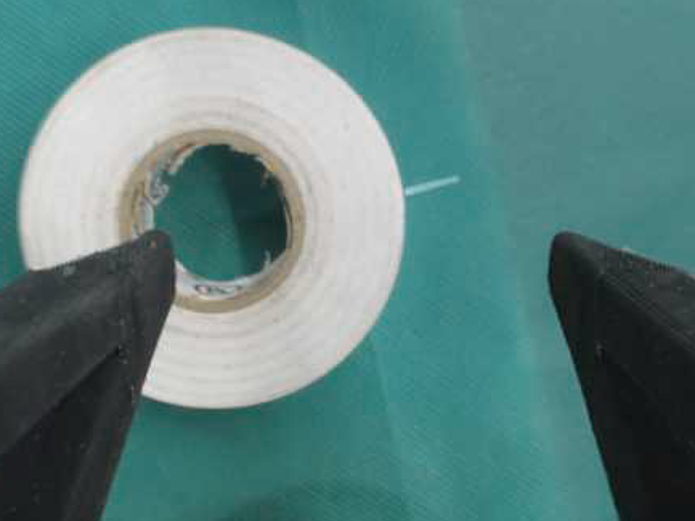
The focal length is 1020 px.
Q: What is the distance between the camera and the spot at pixel x=562, y=247?
A: The picture puts the spot at pixel x=562, y=247 at a depth of 5.8 in.
Q: distance camera the spot at pixel x=506, y=36
A: The spot at pixel x=506, y=36 is at a depth of 8.7 in.
Q: Estimate the distance from the camera to the spot at pixel x=445, y=290.
A: The z-distance from the camera to the spot at pixel x=445, y=290 is 8.9 in.
Q: Find the distance between the spot at pixel x=379, y=157 and the camera.
A: The distance from the camera to the spot at pixel x=379, y=157 is 7.9 in.
Q: I'd like the distance from the camera to the tape @ x=337, y=214.
A: Measured from the camera, the tape @ x=337, y=214 is 7.9 in away.
Q: how far is the spot at pixel x=562, y=247 from the tape @ x=337, y=214 in real life
A: The 3D distance between the tape @ x=337, y=214 and the spot at pixel x=562, y=247 comes to 2.5 in.
Q: Range to the spot at pixel x=275, y=250?
A: The depth at the spot at pixel x=275, y=250 is 8.7 in.
